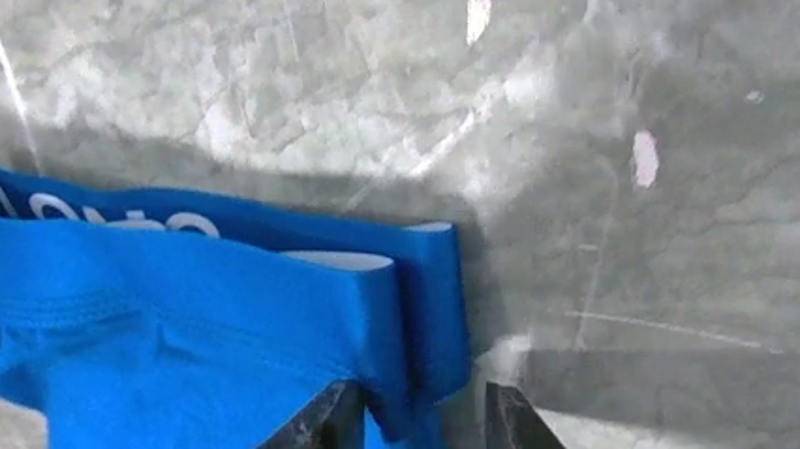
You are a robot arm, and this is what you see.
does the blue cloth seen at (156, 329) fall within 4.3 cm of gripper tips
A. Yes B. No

B. No

